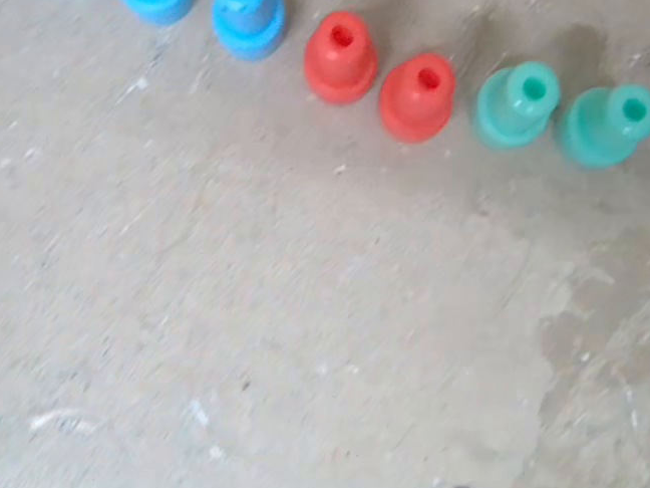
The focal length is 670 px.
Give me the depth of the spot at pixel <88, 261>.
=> I'd estimate 24.2 cm.
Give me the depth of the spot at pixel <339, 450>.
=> I'd estimate 24.3 cm.
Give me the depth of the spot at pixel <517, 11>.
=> I'd estimate 25.0 cm.
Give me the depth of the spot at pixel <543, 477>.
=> I'd estimate 24.5 cm.
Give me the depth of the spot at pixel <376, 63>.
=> I'd estimate 24.7 cm.
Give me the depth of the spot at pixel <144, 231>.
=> I'd estimate 24.3 cm.
